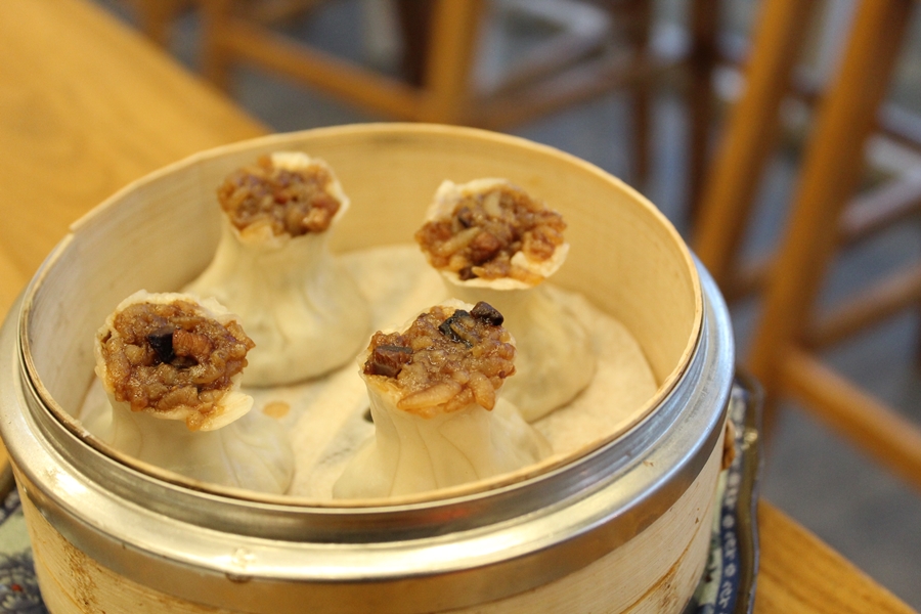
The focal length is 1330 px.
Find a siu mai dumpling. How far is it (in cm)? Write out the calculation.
Position in the image: (512, 279)
Endpoints: (463, 185), (569, 400)
Size in pixels = √((569 - 463)² + (400 - 185)²) = 240 px
Real size ≈ 5.5 cm
Distance from the camera = focal length × real size / size in pixels = 1330 × 5.5 / 240 = 30.5 cm
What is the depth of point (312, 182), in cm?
32.0
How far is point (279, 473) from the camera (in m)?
0.290
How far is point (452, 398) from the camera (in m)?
0.257
